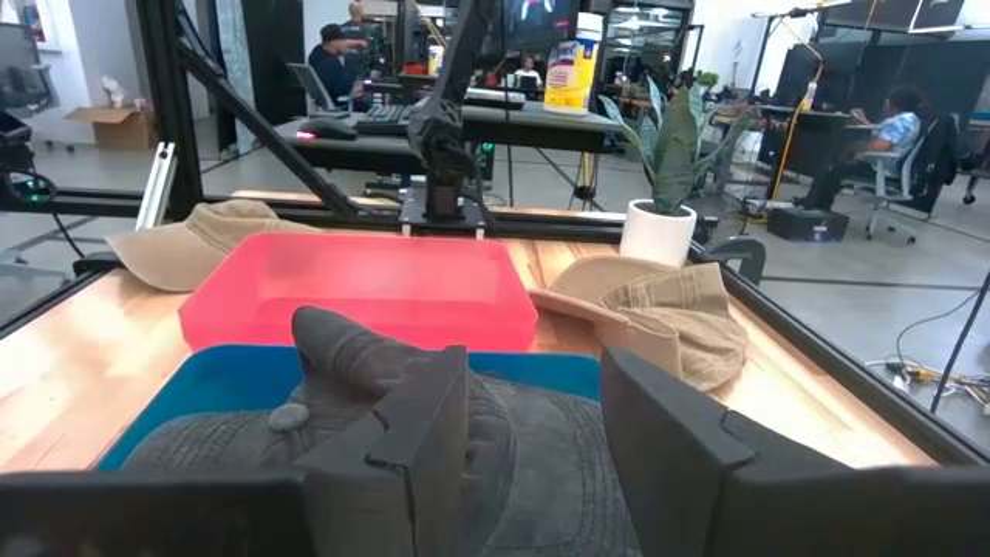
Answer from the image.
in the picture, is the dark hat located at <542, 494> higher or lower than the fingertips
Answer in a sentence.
The dark hat located at <542, 494> is lower in the picture.
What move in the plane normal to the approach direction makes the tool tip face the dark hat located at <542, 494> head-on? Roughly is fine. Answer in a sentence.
To point right at the dark hat located at <542, 494>, I need to shift 11 mm to the right and 105 mm down.
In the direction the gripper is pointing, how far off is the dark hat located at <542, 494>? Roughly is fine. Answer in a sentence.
In the gripper's forward direction, the gap from the tips to the dark hat located at <542, 494> measures 73 mm.
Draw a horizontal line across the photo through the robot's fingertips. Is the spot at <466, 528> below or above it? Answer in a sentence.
In the photo, the spot at <466, 528> is below the robot's fingertips.
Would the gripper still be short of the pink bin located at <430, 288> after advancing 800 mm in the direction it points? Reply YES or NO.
NO
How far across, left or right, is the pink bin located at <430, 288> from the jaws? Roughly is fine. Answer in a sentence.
The left/right displacement of the pink bin located at <430, 288> relative to the tool tip is 77 mm to the left.
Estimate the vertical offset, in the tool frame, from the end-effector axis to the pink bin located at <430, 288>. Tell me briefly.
It's 142 mm down in the gripper's frame.
